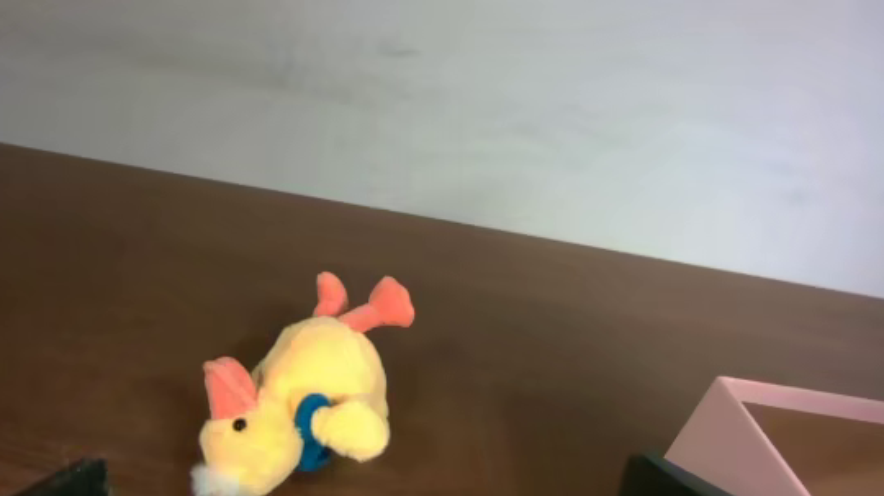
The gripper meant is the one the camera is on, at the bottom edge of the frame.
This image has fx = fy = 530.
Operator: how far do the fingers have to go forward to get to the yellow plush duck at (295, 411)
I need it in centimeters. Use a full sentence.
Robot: Only counting the approach direction, the yellow plush duck at (295, 411) is forward of the fingertip plane by 14.6 centimeters.
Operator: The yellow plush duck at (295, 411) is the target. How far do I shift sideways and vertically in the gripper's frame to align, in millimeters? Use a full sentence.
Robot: In the end effector's frame, pointing the fingers straight at the yellow plush duck at (295, 411) calls for a shift of 39 millimeters to the left and 99 millimeters down.
